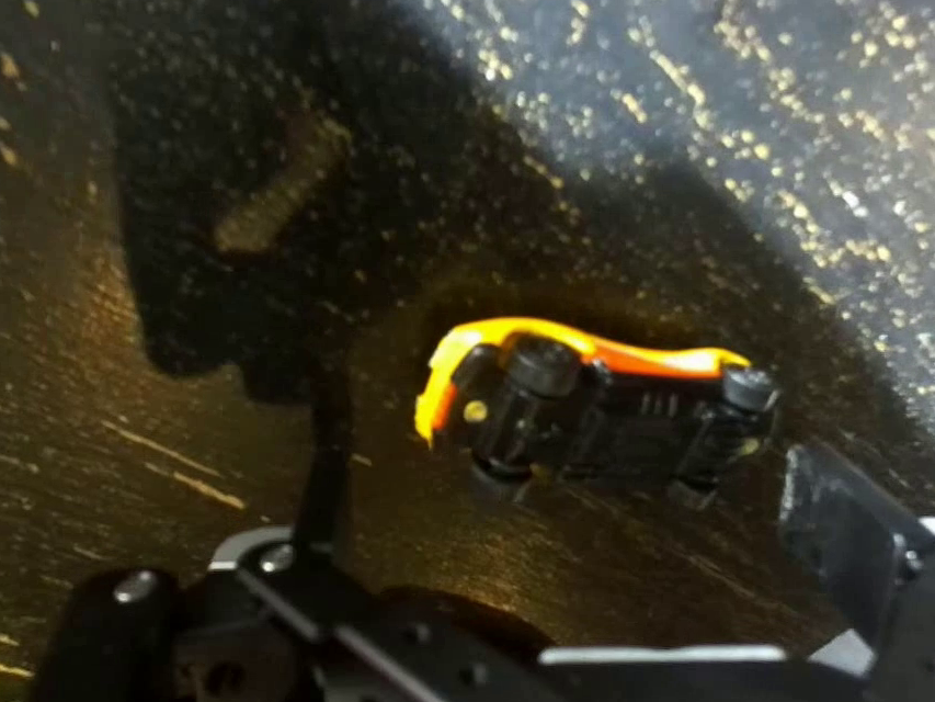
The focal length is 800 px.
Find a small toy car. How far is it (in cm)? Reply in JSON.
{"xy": [569, 405], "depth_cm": 14.5}
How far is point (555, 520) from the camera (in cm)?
19.0
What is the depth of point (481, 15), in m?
0.121
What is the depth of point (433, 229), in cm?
14.0
